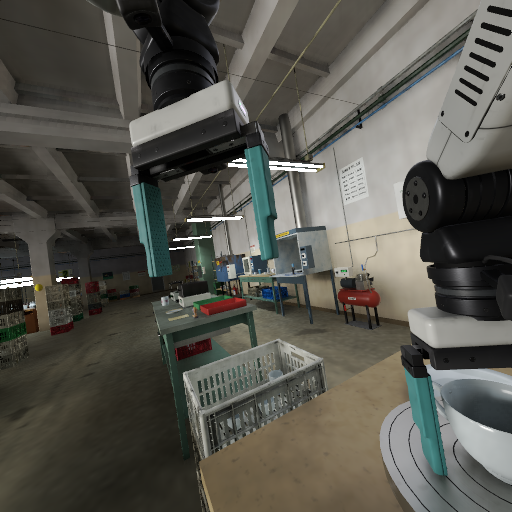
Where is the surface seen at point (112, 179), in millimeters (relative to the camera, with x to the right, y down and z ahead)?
(-3831, -2042, 5883)

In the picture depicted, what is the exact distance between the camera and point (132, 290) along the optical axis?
15536 millimetres

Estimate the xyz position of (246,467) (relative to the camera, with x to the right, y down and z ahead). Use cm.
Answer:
(-1.6, 35.7, 37.2)

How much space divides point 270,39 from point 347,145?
1.76m

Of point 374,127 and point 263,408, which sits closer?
point 263,408

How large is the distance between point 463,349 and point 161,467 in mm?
1908

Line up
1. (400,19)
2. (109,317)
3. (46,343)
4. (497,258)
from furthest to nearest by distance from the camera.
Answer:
(109,317) → (46,343) → (400,19) → (497,258)

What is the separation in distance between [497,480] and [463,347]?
129 millimetres

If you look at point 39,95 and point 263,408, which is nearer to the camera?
point 263,408

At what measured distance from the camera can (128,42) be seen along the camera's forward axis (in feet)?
7.69

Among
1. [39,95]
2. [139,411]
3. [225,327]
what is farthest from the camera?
[39,95]

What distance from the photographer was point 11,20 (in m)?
2.24

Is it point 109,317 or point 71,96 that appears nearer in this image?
point 71,96

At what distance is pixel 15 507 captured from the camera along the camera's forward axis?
50.50 inches

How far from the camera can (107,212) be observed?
329.66 inches

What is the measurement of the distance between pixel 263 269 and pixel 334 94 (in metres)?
4.01

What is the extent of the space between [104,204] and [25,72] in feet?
18.29

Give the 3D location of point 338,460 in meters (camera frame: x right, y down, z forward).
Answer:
(0.134, 0.333, 0.359)

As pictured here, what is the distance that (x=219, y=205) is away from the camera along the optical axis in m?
9.09

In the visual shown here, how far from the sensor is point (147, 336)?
459.5 cm

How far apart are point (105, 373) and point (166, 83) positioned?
387.5 cm

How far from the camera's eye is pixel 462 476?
21.2cm

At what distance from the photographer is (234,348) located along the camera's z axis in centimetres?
319.8
